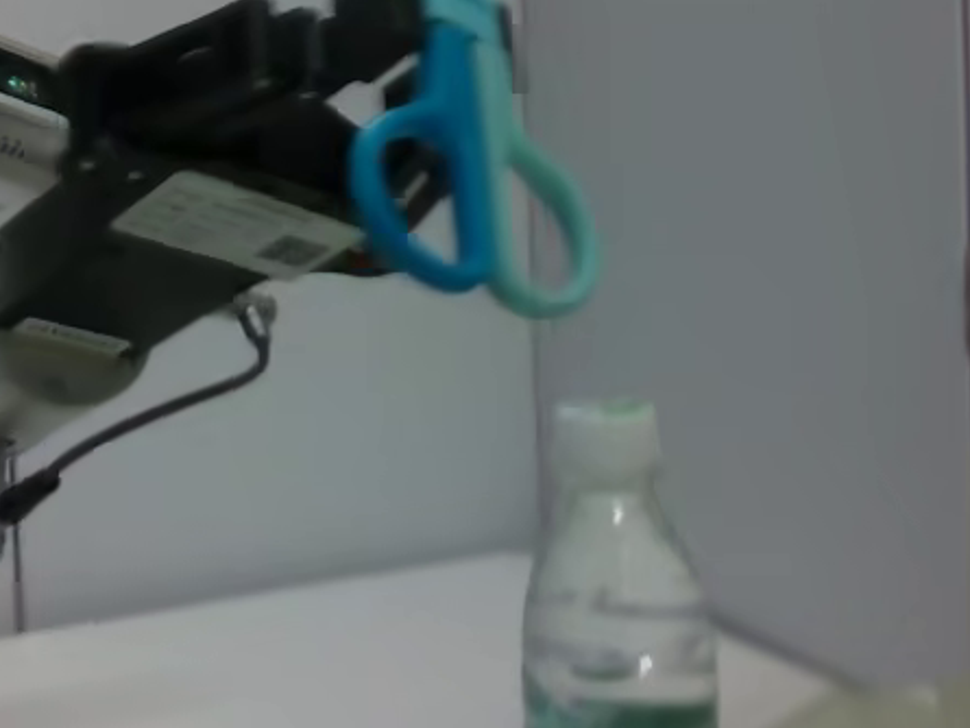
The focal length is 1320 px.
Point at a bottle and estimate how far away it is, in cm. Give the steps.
Position in the image: (615, 615)
Edges: (526, 596), (702, 596)
Apparent size = 702 − 526 = 176 px
True size ≈ 5.3 cm
Distance = focal length × true size ÷ apparent size = 1320 × 5.3 ÷ 176 = 39.8 cm
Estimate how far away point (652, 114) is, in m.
0.793
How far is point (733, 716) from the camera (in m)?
0.625
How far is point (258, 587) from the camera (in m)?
0.881
